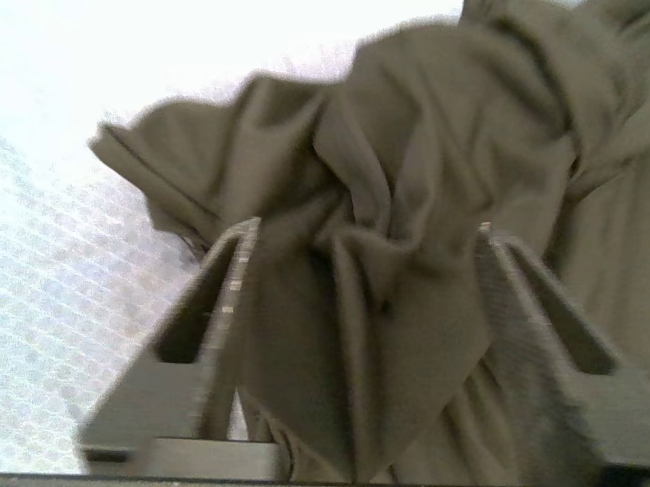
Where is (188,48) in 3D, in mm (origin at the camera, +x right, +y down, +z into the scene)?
(-72, -103, 233)

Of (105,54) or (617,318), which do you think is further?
(105,54)

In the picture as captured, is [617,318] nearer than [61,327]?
Yes

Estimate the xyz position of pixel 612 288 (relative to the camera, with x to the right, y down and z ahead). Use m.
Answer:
(0.088, 0.014, 0.131)

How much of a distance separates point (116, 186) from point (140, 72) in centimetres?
6.6

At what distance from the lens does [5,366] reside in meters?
0.191

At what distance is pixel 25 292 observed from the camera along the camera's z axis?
0.197 m

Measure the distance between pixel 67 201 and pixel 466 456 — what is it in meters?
0.199

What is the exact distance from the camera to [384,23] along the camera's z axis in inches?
8.95

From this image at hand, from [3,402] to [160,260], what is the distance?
0.092 metres

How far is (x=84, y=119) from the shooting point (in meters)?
0.222

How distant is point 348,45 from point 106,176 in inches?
5.32

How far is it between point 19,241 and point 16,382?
2.50 inches

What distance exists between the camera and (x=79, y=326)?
0.192 m

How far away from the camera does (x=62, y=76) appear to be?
233 millimetres

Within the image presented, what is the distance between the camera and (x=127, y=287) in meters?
0.194

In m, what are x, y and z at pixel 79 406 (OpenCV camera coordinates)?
(-0.106, 0.071, 0.189)

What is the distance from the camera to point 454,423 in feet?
0.404

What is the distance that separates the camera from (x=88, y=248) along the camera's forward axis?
0.200 meters

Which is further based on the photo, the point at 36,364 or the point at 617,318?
the point at 36,364

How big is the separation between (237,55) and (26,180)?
12.0 cm
